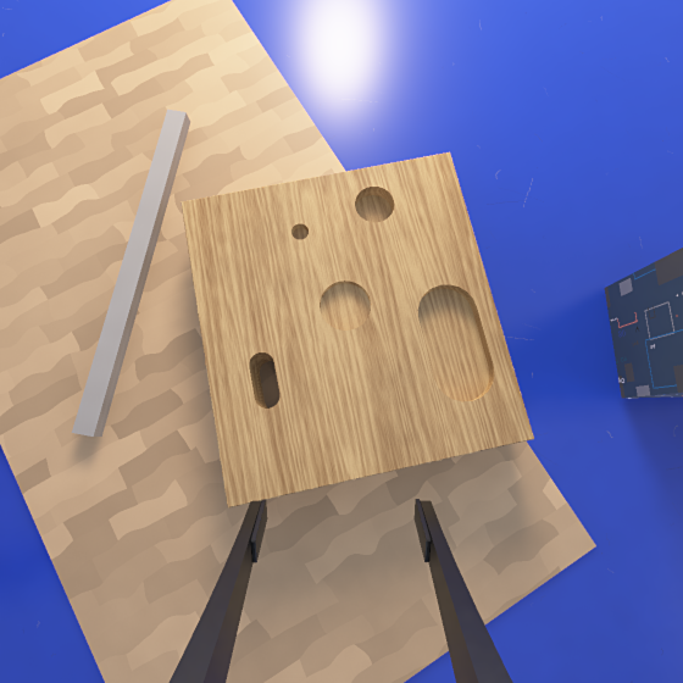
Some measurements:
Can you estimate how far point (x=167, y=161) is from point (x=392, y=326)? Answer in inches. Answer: 7 inches
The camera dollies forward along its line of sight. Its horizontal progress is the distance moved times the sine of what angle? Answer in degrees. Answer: 11 degrees
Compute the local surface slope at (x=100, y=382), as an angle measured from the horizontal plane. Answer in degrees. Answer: 1 degree
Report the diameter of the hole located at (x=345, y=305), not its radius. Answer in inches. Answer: 1 inch
